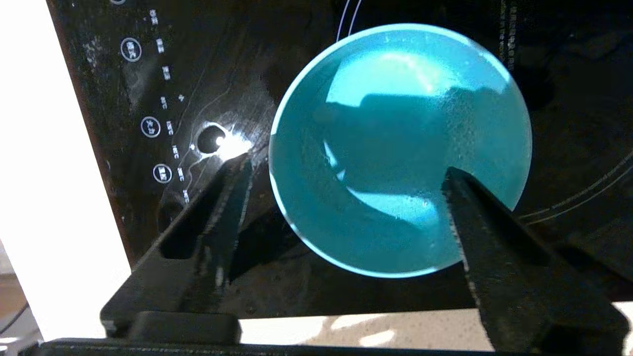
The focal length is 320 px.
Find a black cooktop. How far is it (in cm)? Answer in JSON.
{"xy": [185, 67], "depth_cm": 18.5}
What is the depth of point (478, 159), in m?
0.170
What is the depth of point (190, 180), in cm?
20.7
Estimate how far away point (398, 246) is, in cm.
17.4
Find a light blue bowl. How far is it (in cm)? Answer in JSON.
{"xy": [403, 108], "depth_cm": 17.7}
